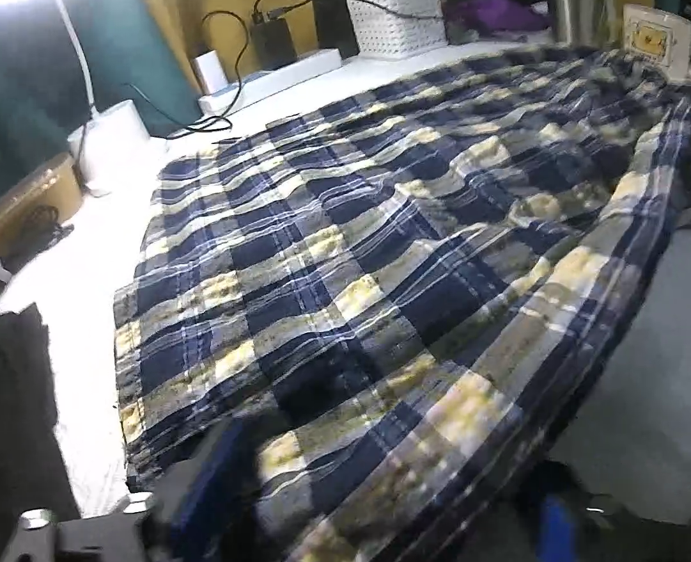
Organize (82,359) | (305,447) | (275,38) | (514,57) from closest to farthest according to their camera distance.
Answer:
1. (305,447)
2. (82,359)
3. (514,57)
4. (275,38)

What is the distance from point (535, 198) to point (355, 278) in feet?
0.284

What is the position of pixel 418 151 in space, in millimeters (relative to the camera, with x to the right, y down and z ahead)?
(45, -82, 235)

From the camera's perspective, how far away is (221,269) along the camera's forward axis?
0.170m

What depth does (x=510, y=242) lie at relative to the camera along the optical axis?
0.132 metres

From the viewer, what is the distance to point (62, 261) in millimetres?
282

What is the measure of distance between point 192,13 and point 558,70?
43.1cm

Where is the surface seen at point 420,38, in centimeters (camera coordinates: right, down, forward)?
(9.1, -32.1, 43.7)

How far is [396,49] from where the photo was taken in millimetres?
438

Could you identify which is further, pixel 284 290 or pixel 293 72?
pixel 293 72

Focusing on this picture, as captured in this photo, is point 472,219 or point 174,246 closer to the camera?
point 472,219

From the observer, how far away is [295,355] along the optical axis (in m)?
0.124

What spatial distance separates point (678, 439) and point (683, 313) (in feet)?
0.193

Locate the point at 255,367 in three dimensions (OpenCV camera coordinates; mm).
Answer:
(-30, 28, 125)

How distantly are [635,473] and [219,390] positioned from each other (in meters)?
0.142

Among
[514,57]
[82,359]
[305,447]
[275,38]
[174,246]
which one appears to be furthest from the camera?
[275,38]

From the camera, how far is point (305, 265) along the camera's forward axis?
15.9 cm

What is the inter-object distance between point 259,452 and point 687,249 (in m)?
0.196

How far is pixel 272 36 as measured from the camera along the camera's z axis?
0.425 meters

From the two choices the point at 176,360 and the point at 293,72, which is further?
the point at 293,72

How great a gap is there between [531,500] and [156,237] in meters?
0.260

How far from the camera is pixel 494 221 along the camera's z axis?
0.146 m

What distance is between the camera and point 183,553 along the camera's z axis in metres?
0.062
